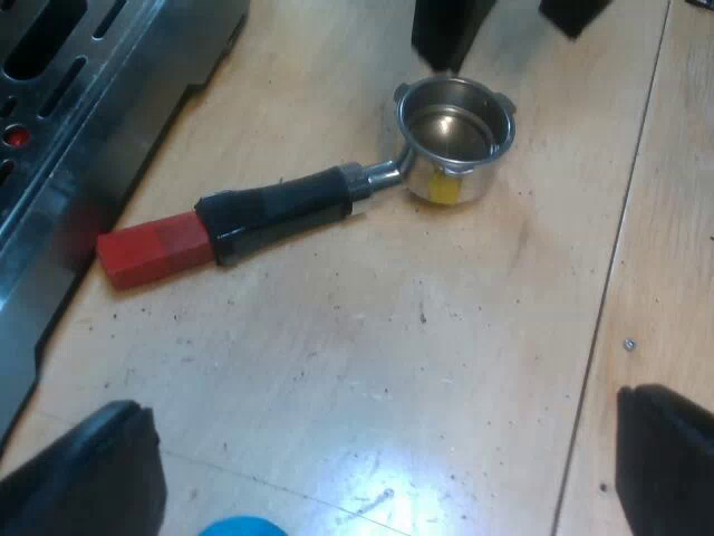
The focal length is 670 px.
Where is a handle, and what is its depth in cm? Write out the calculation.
Pixel: (247, 220)
Edges: (208, 234), (361, 172)
Size in pixels = sqrt((361 - 208)^2 + (234 - 172)^2) = 165 px
Real size ≈ 8.0 cm
Depth = focal length * real size / size in pixels = 670 * 8.0 / 165 = 32.5 cm
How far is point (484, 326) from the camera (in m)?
0.33
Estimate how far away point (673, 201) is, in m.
0.37
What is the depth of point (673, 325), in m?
0.33
